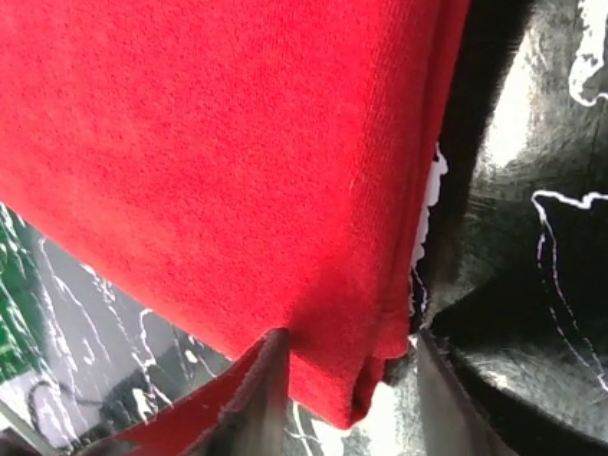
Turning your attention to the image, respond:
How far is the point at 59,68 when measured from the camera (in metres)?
0.178

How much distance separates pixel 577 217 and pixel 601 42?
0.033m

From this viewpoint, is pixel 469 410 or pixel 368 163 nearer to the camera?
pixel 469 410

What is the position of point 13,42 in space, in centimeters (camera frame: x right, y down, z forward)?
(-9.0, -5.7, 18.7)

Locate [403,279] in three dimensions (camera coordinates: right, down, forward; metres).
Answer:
(0.023, 0.012, 0.130)

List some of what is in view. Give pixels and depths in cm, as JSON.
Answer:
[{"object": "cloth", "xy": [181, 104], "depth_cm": 14.7}]

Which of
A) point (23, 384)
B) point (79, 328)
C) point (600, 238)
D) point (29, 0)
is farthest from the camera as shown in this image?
point (23, 384)

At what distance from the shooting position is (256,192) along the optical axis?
141 millimetres

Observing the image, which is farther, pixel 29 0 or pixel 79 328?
pixel 79 328

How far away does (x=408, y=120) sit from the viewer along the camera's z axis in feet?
0.351

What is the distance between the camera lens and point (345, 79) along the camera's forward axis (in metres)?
0.110

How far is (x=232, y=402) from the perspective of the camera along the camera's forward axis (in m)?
0.094

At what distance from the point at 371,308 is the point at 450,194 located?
0.032m

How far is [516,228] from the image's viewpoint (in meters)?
0.116

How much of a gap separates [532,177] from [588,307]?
0.098 feet

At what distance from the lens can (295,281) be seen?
14.4cm

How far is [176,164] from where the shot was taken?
6.22 inches

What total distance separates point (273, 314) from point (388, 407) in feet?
0.166
